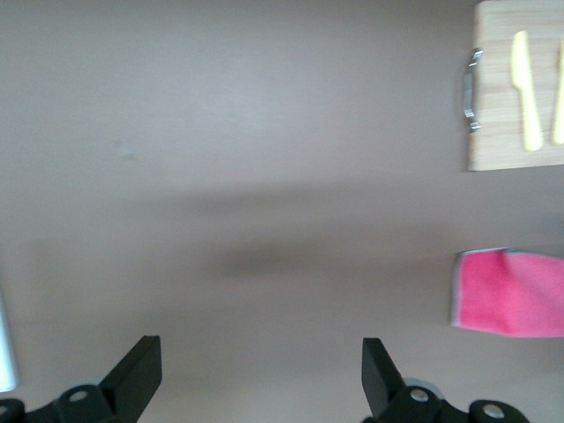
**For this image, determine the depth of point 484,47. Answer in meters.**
0.497 meters

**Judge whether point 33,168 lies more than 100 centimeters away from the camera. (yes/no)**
no

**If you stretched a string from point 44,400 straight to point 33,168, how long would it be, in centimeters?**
35.9 centimeters

